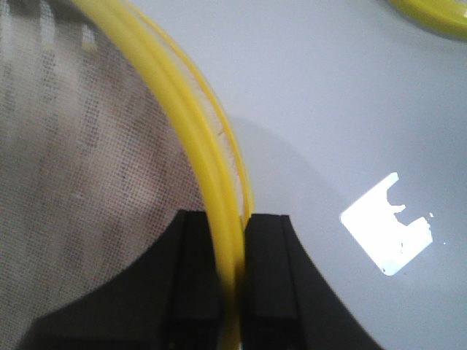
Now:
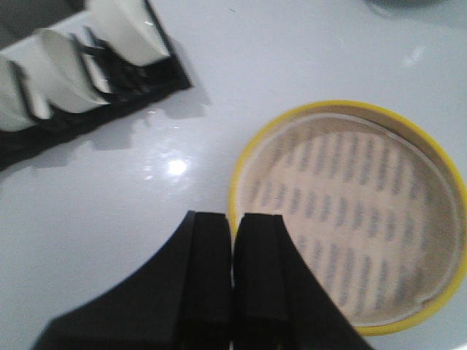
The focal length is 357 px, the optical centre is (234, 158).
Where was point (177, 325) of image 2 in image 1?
on the gripper
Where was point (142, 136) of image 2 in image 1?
out of view
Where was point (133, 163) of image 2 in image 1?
out of view
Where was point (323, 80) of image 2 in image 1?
out of view
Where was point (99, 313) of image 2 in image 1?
on the gripper
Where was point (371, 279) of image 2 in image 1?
hidden
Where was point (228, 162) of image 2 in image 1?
out of view
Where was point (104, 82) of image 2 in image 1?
out of view
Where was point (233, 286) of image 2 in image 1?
on the gripper
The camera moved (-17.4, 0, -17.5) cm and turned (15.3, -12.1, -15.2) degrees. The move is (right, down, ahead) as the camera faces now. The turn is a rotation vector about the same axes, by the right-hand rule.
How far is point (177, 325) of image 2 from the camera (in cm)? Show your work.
Same point in image 1: it moves with the camera, so can't triangulate
Estimated depth ~ 6.7 cm
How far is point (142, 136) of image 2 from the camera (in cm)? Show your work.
Same point in image 1: out of view, so can't triangulate
Estimated depth ~ 52.4 cm
